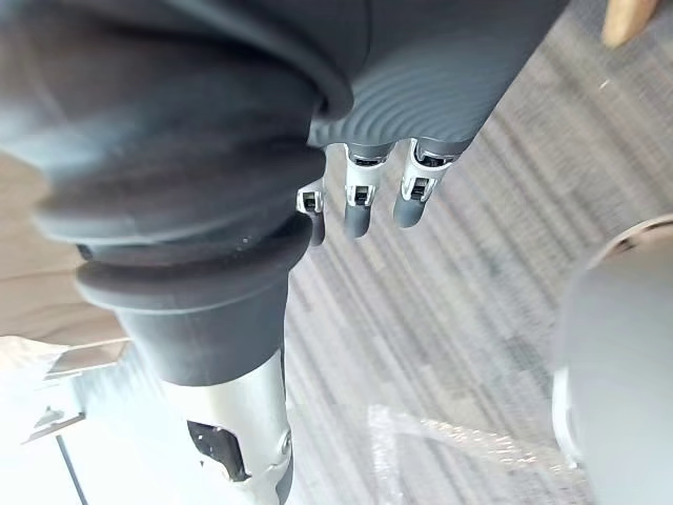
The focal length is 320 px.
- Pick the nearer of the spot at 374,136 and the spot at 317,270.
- the spot at 374,136
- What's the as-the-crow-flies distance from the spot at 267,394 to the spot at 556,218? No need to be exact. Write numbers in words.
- fifty-six centimetres
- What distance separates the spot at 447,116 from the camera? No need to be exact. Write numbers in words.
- nine centimetres
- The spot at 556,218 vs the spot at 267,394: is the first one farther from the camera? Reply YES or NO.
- YES
